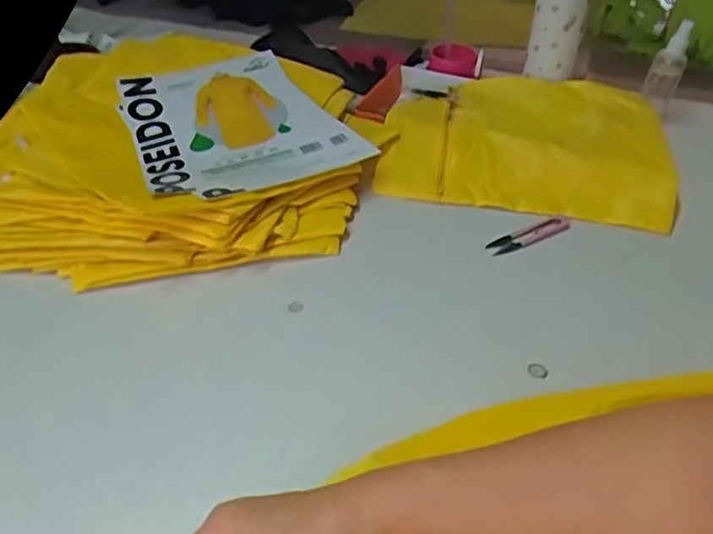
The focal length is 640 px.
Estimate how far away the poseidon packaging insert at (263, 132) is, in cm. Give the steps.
Edges: (148, 191), (380, 150)
Real span ~ 28.0 cm
Span in pixels = sqrt((380 - 148)**2 + (191 - 150)**2) = 236 px
Distance = focal length * real span / span in pixels = 640 * 28.0 / 236 = 75.9 cm
